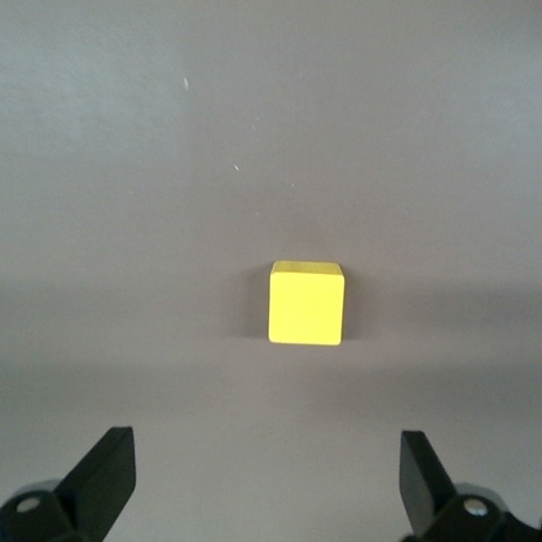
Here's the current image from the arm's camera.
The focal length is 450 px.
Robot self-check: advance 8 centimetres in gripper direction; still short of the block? yes
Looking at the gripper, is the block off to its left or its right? Right!
